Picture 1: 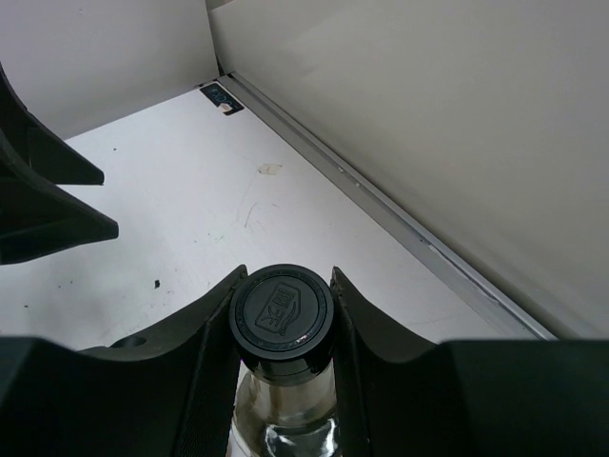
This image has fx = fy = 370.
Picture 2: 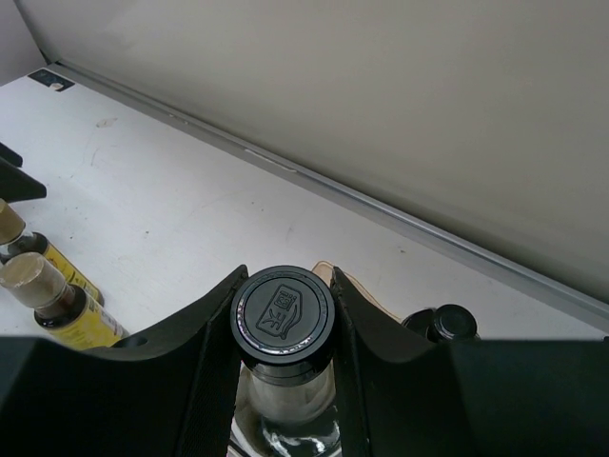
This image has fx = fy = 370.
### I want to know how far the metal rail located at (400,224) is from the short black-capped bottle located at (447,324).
Taking depth into account, the metal rail located at (400,224) and the short black-capped bottle located at (447,324) are 261 millimetres apart.

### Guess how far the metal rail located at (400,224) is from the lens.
From the viewpoint of this photo, the metal rail located at (400,224) is 467 millimetres away.

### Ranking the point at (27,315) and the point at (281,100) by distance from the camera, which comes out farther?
Between the point at (27,315) and the point at (281,100), the greater distance from the camera belongs to the point at (281,100).

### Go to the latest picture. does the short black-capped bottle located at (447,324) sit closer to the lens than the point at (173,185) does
Yes.

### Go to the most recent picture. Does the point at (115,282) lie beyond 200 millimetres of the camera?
Yes.

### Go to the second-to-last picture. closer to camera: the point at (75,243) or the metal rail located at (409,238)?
Between the point at (75,243) and the metal rail located at (409,238), the one that comes first in depth is the point at (75,243).

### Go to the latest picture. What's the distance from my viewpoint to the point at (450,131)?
The z-distance from the camera to the point at (450,131) is 381 millimetres.

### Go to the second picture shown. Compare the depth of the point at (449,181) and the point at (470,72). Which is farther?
Of the point at (449,181) and the point at (470,72), the more remote from the camera is the point at (449,181).

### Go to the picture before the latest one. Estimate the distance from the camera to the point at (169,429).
As far as I can tell, the point at (169,429) is 67 millimetres from the camera.

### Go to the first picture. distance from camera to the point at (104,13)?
The image puts the point at (104,13) at a depth of 576 millimetres.

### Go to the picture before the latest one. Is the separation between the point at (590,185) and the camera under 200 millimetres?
No.

